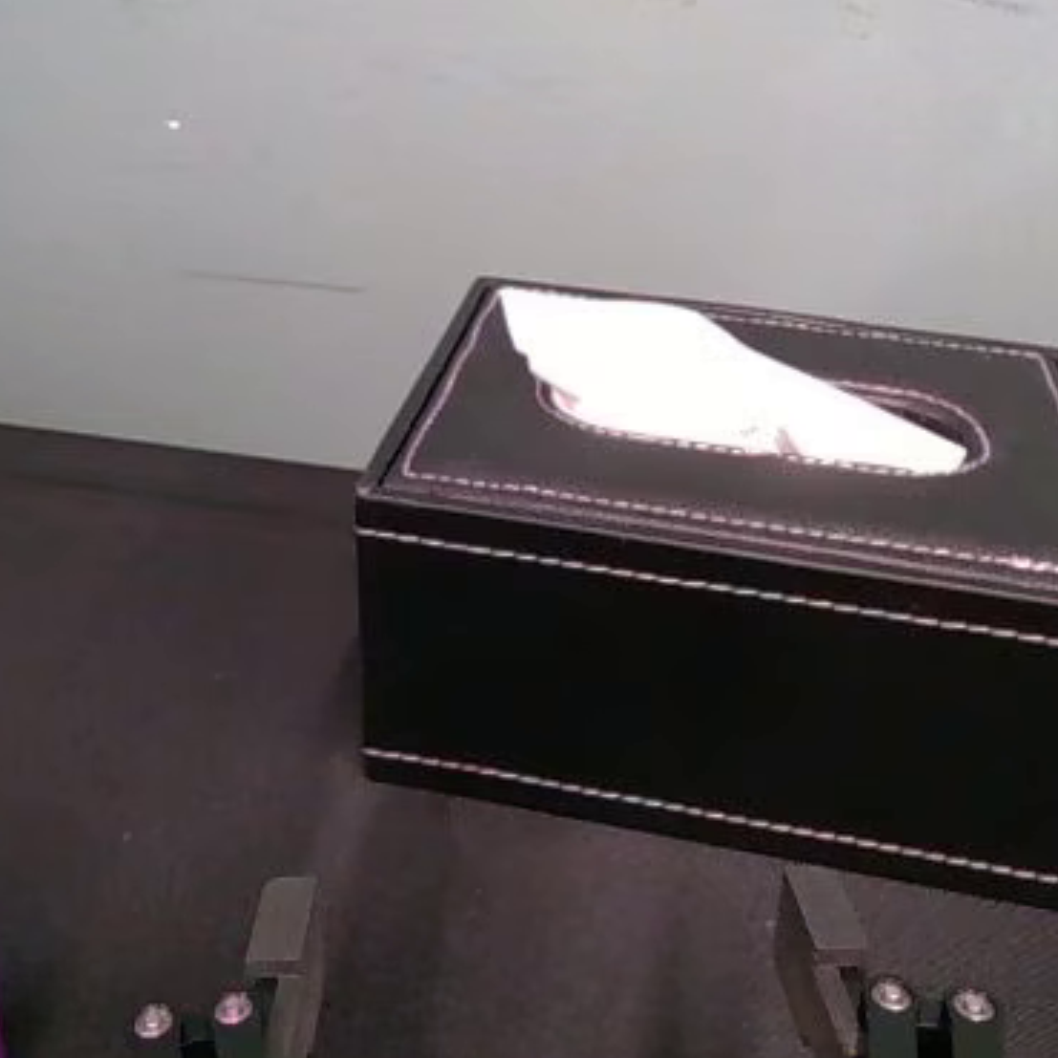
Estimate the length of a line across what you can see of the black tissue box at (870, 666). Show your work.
True span ~ 14.8 cm
Opposite edges: (844, 863), (915, 335)
Span in the image = sqrt((915 - 844)**2 + (863 - 335)**2) = 533 px
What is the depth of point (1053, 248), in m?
0.567
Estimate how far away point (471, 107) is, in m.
0.591
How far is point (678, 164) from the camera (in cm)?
58.4
